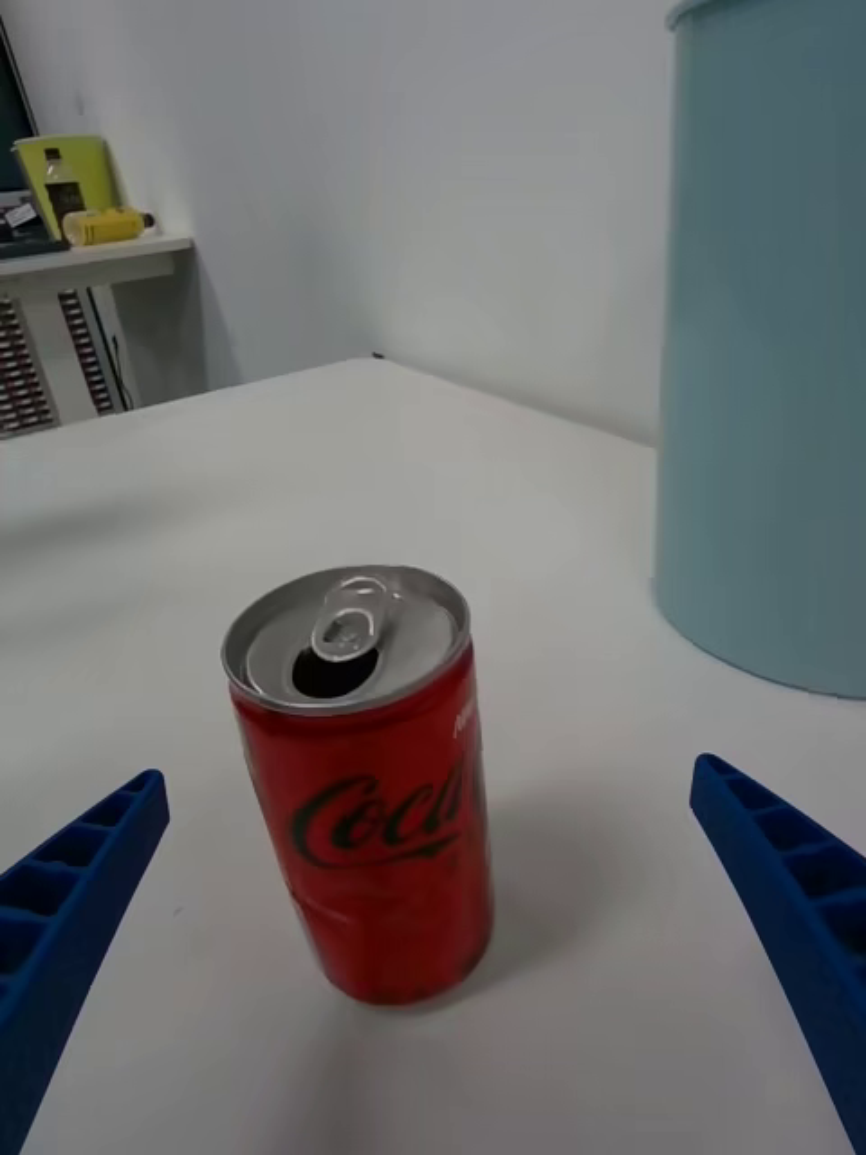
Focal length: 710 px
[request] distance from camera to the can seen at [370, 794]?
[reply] 14.0 cm
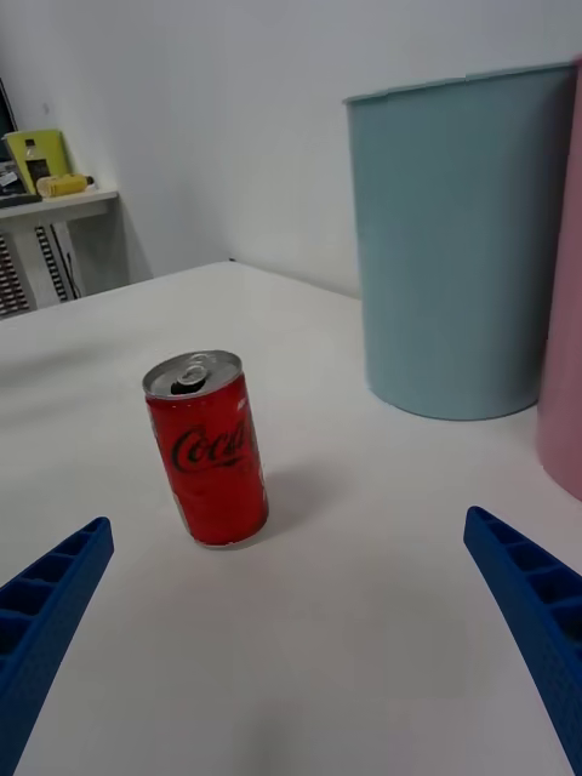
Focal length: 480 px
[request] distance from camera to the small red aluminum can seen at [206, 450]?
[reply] 23.9 cm
